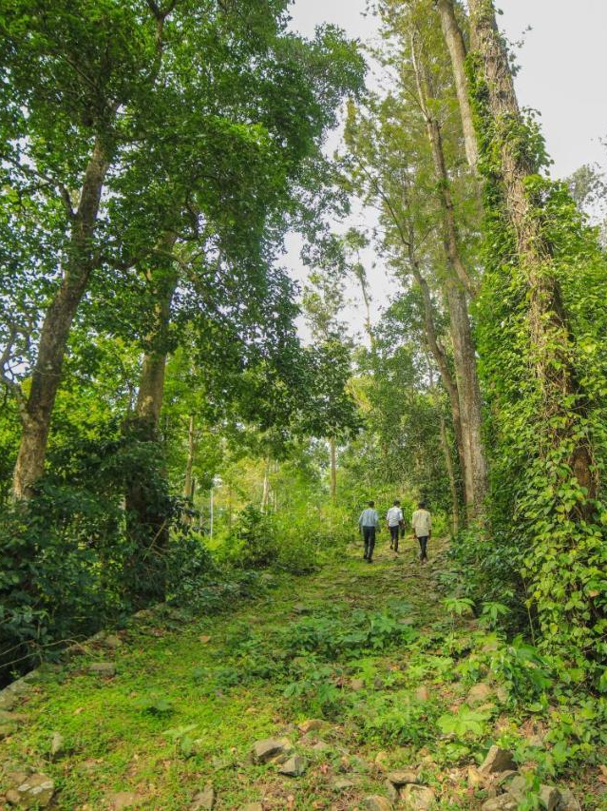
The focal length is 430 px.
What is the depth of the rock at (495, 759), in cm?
298.2
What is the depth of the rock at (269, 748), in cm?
330.1
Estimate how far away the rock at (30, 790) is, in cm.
291.3
